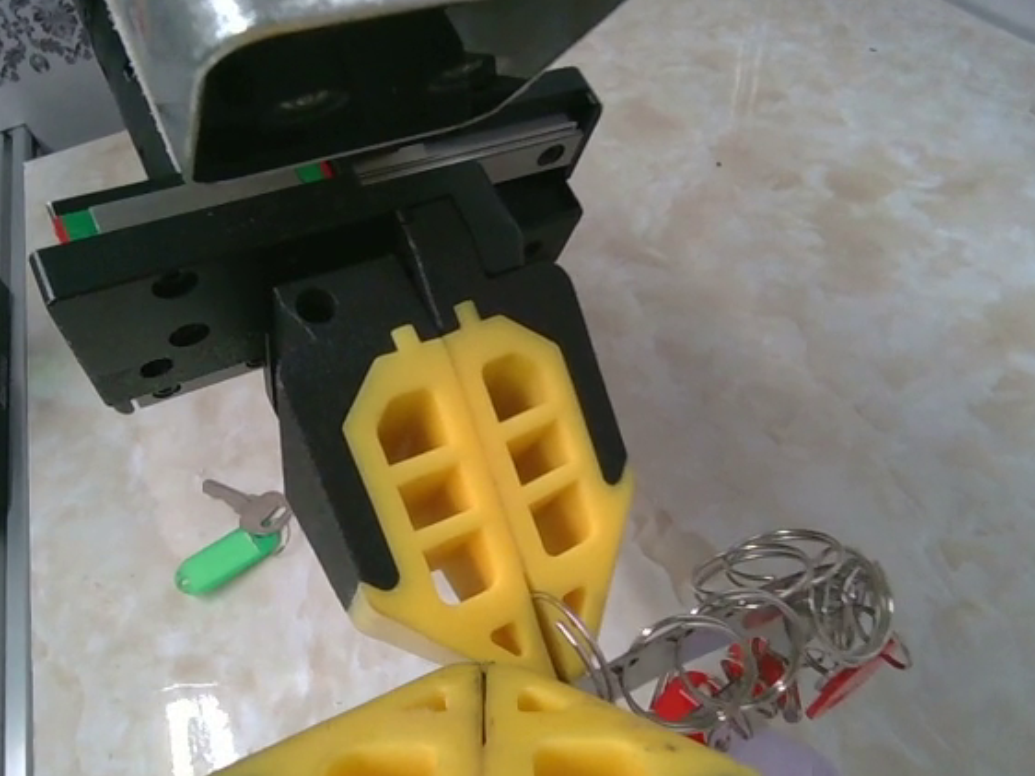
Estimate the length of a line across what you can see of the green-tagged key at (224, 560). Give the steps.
Actual size ≈ 4.7 cm
Endpoints: (177, 587), (274, 533)
Size in the image = √((274 − 177)² + (587 − 533)²) = 111 px
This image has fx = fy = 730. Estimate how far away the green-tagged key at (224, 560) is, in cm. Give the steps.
Distance from the camera = focal length × actual size / size in the image = 730 × 4.7 / 111 = 30.9 cm
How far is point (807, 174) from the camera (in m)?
0.449
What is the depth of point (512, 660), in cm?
11.4
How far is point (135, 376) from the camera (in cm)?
12.4
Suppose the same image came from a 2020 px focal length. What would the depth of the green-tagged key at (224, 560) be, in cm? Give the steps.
Distance from the camera = focal length × actual size / size in the image = 2020 × 4.7 / 111 = 85.5 cm
